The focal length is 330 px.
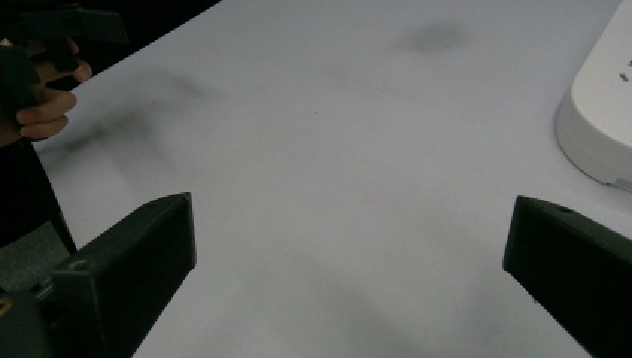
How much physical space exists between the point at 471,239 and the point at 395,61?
7.35 inches

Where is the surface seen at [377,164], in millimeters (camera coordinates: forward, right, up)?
(223, 43, 9)

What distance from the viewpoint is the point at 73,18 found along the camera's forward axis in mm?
278

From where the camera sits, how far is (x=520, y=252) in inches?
3.36

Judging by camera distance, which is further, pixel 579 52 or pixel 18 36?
pixel 18 36

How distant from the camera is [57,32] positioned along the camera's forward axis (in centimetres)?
27.3

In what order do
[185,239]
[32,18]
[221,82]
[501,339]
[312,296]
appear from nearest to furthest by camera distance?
[185,239], [501,339], [312,296], [32,18], [221,82]

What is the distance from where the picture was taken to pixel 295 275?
0.187 meters

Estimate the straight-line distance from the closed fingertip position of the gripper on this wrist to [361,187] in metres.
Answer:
0.105

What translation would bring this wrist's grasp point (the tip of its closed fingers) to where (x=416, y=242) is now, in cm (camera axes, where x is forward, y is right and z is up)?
(6.7, 4.7, -2.9)

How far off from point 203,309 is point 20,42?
0.893 feet

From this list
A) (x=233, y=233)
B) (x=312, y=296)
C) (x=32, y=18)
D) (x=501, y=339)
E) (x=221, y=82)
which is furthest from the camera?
(x=221, y=82)

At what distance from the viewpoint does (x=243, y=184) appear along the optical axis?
249 millimetres

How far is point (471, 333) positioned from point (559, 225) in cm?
9.4

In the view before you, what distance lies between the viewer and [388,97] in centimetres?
26.6

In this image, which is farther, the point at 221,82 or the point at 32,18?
the point at 221,82

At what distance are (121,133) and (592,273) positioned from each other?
1.315 ft

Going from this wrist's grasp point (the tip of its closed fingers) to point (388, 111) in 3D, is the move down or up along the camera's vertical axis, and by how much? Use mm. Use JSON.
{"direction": "up", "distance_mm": 60}

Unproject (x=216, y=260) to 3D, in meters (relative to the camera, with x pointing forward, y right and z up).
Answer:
(0.210, -0.064, -0.053)

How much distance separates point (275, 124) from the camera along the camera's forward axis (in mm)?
285

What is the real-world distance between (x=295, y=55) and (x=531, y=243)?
32.2 cm

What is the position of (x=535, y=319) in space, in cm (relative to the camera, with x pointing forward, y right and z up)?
(14.1, 9.6, -6.2)

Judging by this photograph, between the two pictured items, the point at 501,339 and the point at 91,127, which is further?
the point at 91,127

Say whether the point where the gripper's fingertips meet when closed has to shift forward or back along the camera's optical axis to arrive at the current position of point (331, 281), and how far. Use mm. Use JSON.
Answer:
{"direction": "forward", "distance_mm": 66}

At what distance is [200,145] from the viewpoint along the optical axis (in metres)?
0.297

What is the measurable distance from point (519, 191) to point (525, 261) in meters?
0.115

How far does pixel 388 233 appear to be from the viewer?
18.7 cm
